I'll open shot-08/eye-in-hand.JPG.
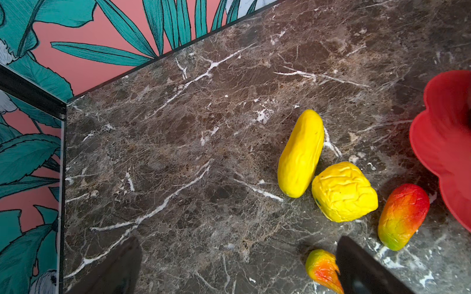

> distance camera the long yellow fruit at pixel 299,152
270mm
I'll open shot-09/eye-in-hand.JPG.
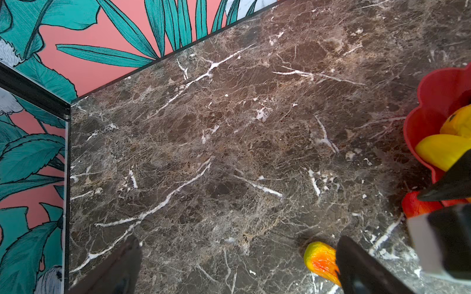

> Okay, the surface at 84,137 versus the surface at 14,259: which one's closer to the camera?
the surface at 14,259
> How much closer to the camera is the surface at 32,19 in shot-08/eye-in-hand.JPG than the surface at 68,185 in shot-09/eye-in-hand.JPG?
76mm
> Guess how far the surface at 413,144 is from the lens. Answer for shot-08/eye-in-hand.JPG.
241mm
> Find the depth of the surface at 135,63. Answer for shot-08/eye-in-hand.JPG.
488mm
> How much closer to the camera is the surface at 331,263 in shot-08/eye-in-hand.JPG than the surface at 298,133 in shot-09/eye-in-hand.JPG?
103mm
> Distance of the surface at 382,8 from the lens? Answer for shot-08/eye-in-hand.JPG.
390mm
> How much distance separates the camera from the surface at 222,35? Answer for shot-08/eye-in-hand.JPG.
452mm
